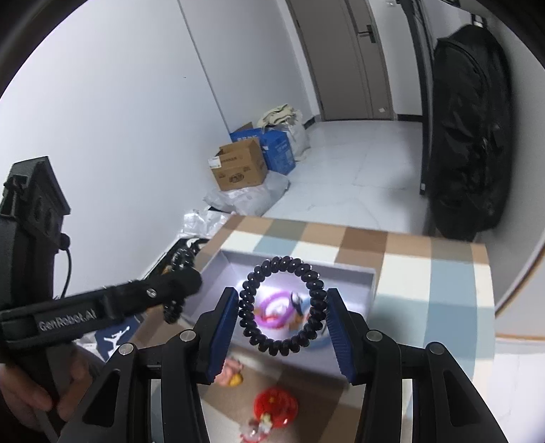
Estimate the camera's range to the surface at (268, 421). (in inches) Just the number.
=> 5.1
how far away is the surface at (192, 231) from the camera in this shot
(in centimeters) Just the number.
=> 109.4
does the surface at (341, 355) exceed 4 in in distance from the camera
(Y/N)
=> N.
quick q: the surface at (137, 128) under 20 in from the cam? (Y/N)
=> N.
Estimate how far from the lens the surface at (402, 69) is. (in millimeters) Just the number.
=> 1455
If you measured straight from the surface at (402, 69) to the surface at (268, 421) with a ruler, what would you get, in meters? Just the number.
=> 2.462
